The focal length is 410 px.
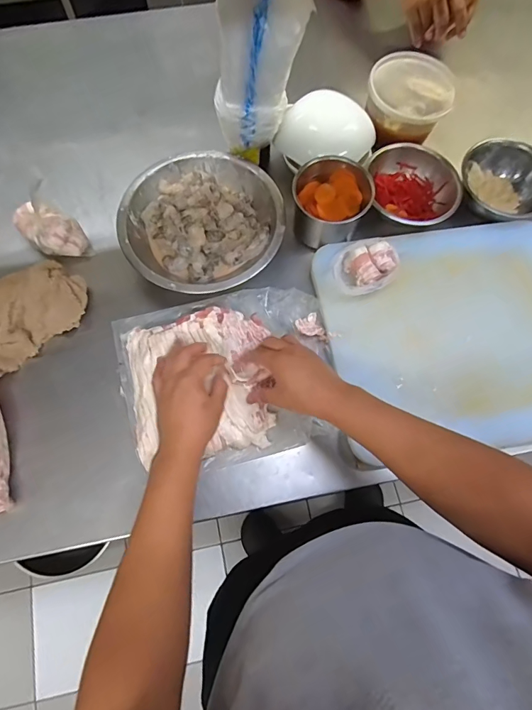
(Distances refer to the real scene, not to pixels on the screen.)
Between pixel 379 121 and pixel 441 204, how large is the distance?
0.183 meters

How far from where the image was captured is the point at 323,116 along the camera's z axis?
682 mm

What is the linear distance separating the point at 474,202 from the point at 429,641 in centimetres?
66.6

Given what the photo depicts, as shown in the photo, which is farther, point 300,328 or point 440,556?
point 300,328

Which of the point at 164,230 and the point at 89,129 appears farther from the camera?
the point at 89,129

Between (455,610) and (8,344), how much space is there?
617mm

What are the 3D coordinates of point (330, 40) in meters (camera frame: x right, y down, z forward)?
(0.145, -0.717, 0.940)

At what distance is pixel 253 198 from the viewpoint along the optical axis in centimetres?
66.8

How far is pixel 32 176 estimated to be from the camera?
21.85 inches

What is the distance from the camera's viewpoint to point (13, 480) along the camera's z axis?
54.9 centimetres

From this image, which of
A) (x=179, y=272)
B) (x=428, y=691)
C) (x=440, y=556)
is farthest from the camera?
(x=179, y=272)

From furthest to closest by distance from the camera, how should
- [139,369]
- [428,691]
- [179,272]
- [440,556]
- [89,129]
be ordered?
[89,129] > [179,272] > [139,369] > [440,556] > [428,691]

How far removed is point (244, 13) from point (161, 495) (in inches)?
22.35

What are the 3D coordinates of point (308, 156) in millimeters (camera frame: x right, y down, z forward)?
(72, -336, 696)

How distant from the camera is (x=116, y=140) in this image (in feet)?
2.528

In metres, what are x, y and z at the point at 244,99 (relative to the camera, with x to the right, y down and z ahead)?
(-0.031, -0.358, 0.574)

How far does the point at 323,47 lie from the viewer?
93.5cm

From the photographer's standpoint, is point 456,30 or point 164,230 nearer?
point 164,230

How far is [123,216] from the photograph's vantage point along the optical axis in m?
0.625

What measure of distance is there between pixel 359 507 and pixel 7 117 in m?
1.340

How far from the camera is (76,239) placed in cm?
64.0

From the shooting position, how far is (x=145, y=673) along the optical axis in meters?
0.323

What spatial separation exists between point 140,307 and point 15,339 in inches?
7.33
